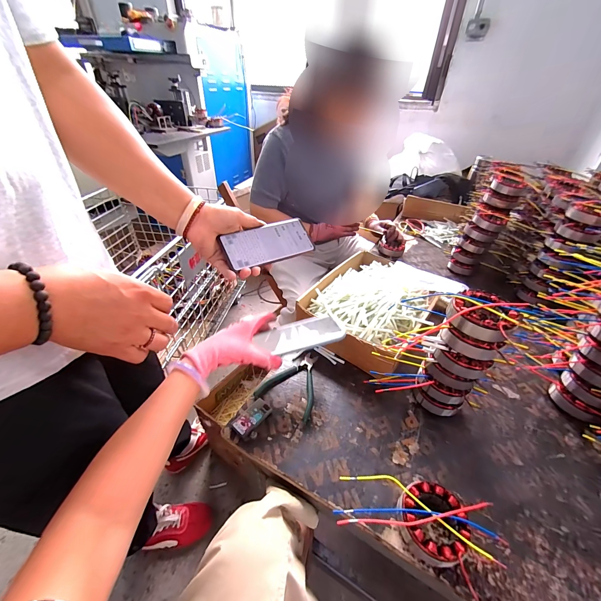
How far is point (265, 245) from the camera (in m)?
0.501
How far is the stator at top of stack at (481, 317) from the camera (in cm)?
41.3
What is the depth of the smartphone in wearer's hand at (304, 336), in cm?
50.2
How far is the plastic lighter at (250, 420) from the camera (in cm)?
49.7
